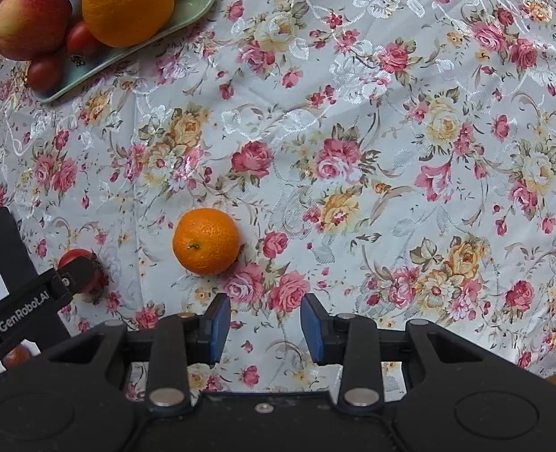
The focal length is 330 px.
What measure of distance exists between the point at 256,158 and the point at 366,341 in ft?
0.470

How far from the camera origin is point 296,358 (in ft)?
0.682

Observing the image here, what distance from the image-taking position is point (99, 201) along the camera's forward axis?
0.221m

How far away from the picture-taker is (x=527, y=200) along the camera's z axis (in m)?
0.178

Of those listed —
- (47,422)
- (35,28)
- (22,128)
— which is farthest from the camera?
(22,128)

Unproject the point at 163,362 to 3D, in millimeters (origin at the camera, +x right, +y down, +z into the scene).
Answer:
(-25, 31, 66)

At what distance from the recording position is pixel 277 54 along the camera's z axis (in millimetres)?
195

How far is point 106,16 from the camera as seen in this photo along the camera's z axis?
0.521 feet

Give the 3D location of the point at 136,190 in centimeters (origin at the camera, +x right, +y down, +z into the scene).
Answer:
(-9.7, -2.4, 21.4)

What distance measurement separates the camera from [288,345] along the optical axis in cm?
20.8

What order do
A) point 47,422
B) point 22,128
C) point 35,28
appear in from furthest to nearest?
1. point 22,128
2. point 35,28
3. point 47,422

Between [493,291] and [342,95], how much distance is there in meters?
0.162

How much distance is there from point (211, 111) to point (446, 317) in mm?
204

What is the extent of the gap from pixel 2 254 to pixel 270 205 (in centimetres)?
22.5

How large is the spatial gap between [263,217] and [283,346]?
85mm

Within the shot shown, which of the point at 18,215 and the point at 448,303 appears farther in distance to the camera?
the point at 18,215

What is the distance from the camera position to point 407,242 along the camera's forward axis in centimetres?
19.3

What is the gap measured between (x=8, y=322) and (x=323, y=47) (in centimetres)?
22.6

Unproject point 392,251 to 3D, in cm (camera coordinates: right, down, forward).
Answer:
(7.0, 1.6, 19.4)

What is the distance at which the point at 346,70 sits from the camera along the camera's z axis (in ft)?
0.625

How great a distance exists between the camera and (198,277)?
213 millimetres

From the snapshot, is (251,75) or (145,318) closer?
(251,75)

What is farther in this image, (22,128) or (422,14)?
(22,128)
